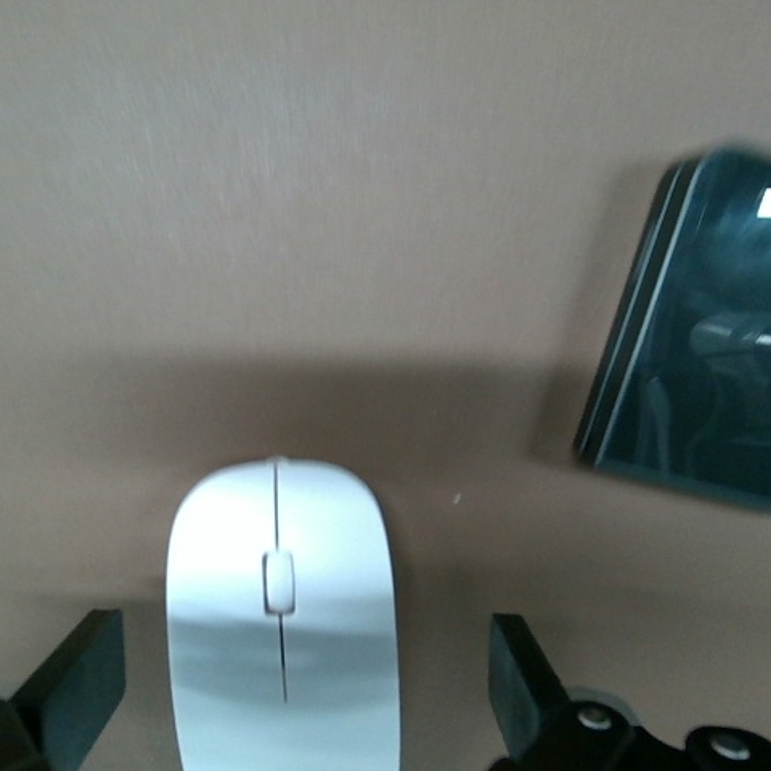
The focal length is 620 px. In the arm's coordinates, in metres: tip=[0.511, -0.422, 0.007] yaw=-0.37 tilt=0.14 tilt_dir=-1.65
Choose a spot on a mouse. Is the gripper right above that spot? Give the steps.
Mouse: at (283, 651)
Where the gripper would land: (308, 627)
Gap right in the picture ≈ -0.006 m
Gap up in the picture ≈ -0.001 m
Picture right, in the arm's axes = (cos(yaw), sin(yaw)) = (cos(-0.37), sin(-0.37)) = (0.932, -0.362)
Picture up, in the arm's axes = (-sin(yaw), cos(yaw)) = (0.362, 0.932)
Move = gap right * picture right + gap up * picture up = -0.006 * (0.932, -0.362) + (-0.001) * (0.362, 0.932) = (-0.006, 0.001) m
Target = tip + move = (0.511, -0.422) + (-0.006, 0.001) = (0.505, -0.421) m
Length of the move = sqrt((-0.006)^2 + 0.001^2) = 0.006 m
Lined up (within 0.02 m)? 0.006 < 0.02, so yes
